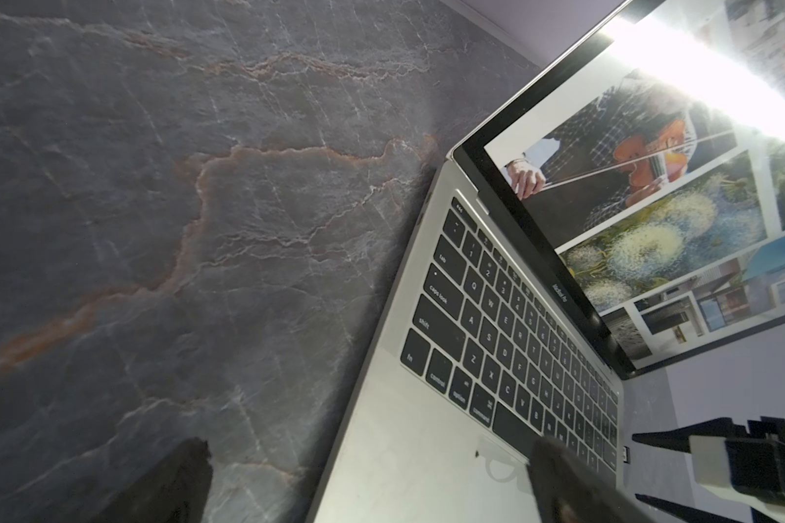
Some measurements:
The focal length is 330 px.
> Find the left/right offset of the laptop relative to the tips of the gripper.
Right: 8.4cm.
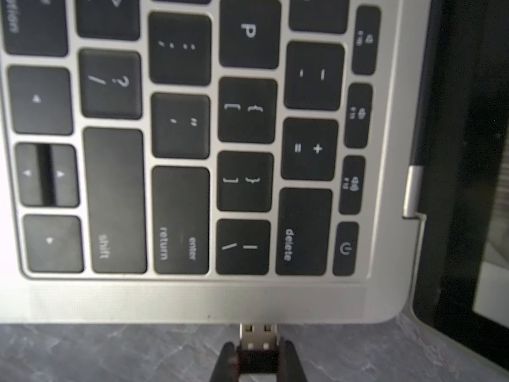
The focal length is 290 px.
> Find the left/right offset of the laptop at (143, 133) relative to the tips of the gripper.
Left: 3.1cm.
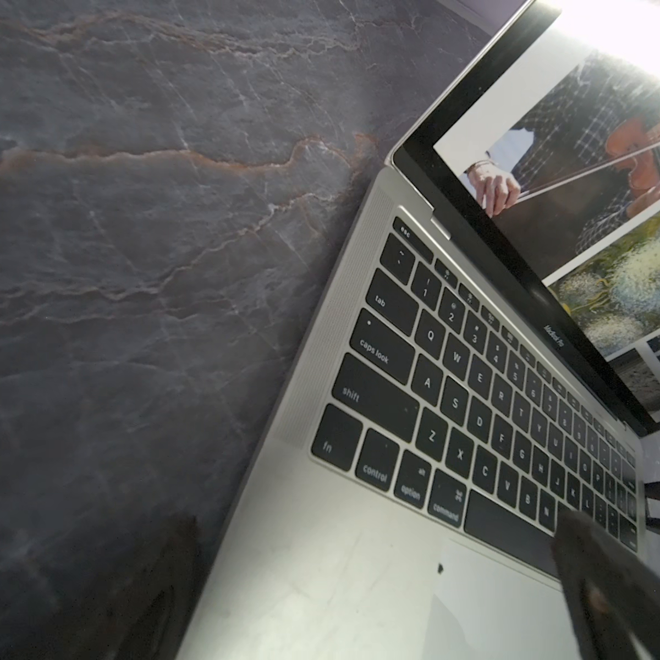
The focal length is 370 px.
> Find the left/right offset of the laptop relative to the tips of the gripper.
Right: 4.4cm.
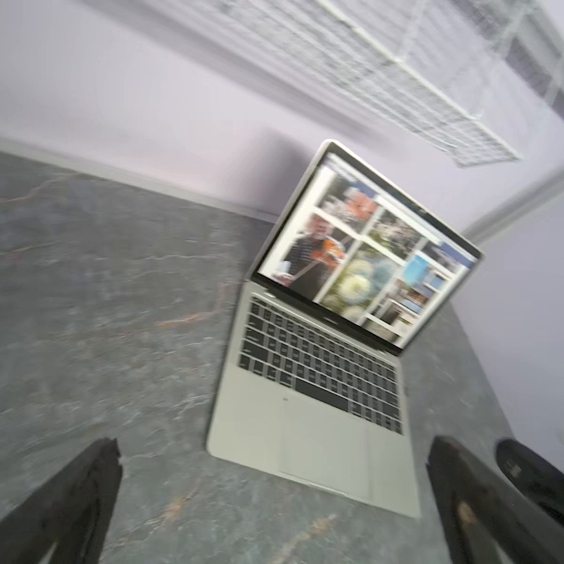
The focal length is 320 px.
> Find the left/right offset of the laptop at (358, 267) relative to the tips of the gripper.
Right: 13.5cm.
